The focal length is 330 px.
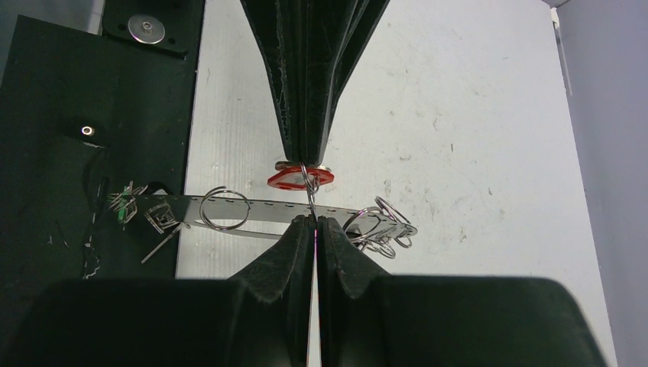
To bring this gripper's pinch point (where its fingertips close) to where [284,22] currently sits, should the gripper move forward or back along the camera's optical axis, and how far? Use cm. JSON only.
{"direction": "back", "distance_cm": 5.8}

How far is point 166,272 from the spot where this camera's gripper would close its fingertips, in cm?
18.0

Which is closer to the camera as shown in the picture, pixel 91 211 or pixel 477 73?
pixel 91 211

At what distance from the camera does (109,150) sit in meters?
0.267

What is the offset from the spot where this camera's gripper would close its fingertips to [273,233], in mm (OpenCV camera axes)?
(-43, 30, 171)

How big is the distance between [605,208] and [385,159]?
20.59 inches

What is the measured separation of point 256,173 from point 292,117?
0.220 m

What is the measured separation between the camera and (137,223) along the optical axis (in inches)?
10.46

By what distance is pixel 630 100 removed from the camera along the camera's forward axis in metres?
0.614

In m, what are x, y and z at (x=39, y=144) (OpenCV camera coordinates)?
(-0.212, -0.029, 0.245)

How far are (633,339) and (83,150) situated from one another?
33.37 inches

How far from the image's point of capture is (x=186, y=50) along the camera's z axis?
0.312m

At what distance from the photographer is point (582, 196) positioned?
2.030 ft

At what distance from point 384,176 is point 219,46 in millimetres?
232

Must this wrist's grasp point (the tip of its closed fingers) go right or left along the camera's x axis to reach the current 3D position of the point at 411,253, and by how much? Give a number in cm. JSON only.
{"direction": "right", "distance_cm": 11.0}

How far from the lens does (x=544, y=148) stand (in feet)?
1.931

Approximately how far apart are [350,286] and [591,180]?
2.565ft

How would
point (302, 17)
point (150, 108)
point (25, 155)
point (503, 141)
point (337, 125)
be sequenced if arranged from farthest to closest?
point (503, 141) → point (337, 125) → point (150, 108) → point (25, 155) → point (302, 17)

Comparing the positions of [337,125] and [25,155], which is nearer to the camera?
[25,155]

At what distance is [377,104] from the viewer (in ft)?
1.379

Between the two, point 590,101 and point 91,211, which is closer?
point 91,211

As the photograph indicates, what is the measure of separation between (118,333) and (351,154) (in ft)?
1.181

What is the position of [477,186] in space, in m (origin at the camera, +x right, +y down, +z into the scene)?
(0.227, 0.006, 0.479)

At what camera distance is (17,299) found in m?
0.223

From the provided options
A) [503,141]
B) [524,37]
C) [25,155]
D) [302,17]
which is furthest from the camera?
[524,37]

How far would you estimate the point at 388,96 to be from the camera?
1.418ft

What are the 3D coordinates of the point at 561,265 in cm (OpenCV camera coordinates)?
(39.3, 13.5, 53.7)
